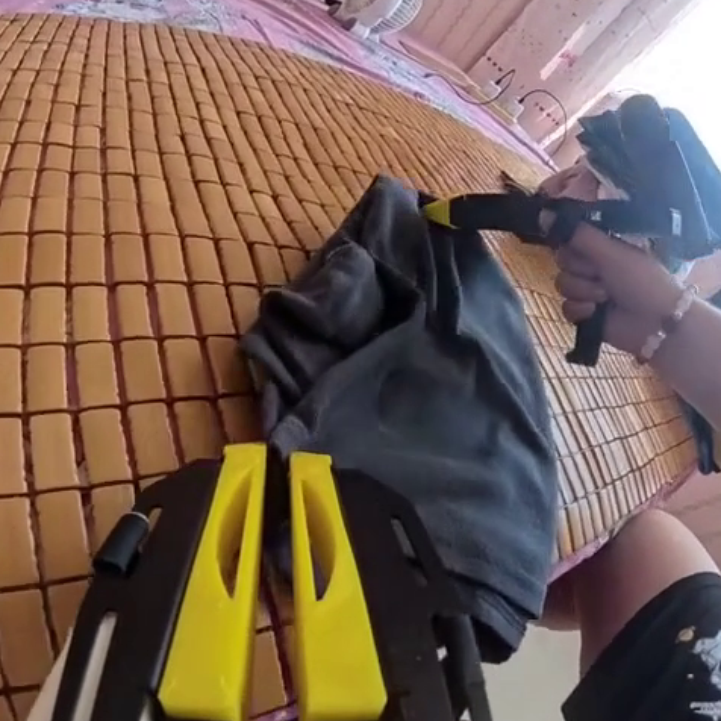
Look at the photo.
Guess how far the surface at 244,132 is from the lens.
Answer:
roughly 370 mm
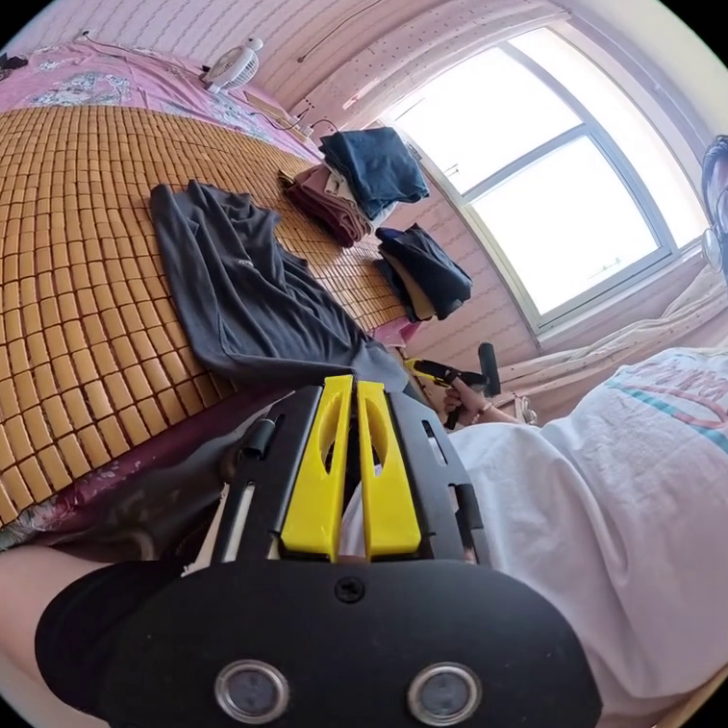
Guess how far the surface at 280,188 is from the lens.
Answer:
roughly 620 mm
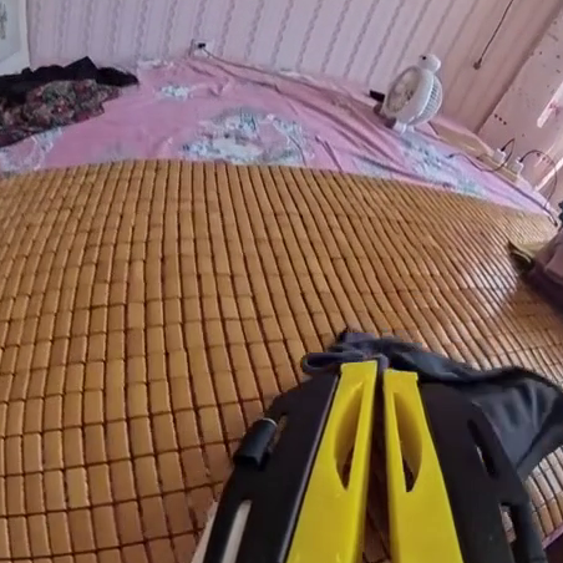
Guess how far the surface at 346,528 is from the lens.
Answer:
roughly 58 mm
